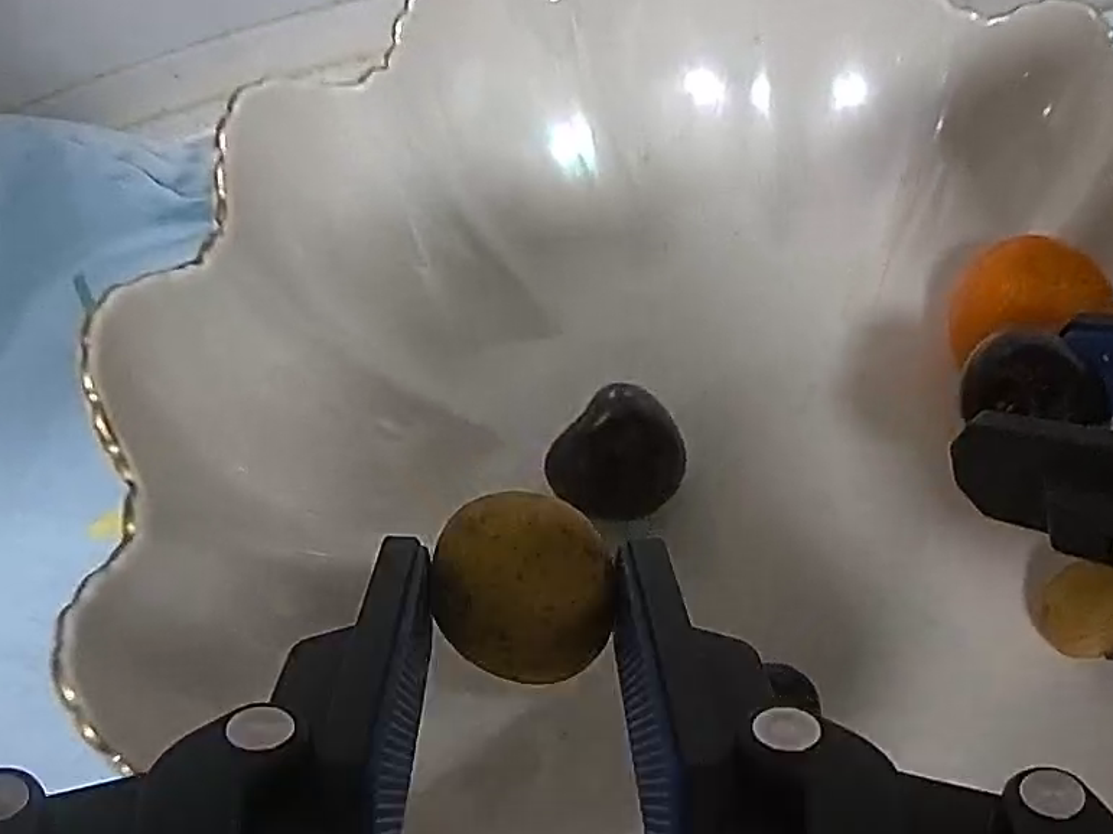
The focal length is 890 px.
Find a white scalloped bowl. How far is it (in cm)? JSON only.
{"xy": [719, 186], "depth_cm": 23.3}
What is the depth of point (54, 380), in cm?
22.0
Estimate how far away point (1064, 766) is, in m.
0.14
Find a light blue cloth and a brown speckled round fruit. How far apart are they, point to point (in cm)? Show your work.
Light blue cloth: pixel (6, 220), depth ≈ 20.5 cm
Brown speckled round fruit: pixel (518, 557), depth ≈ 10.8 cm
Offset in the image plane ≈ 14.7 cm
Depth offset = 20.5 - 10.8 = 9.7 cm
Distance = √(offset in the image plane² + depth offset²) = √(14.7² + 9.7²) = 17.6 cm
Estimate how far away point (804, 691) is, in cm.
15.2
